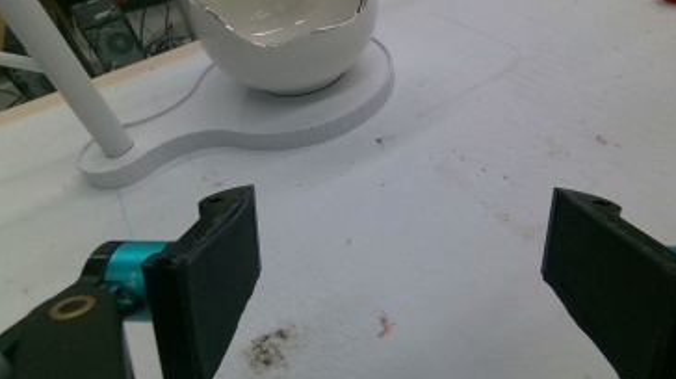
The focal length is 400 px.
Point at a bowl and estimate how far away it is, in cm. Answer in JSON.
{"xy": [285, 25], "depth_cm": 34.8}
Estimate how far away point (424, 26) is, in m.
0.427
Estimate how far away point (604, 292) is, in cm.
8.2
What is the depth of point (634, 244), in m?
0.074
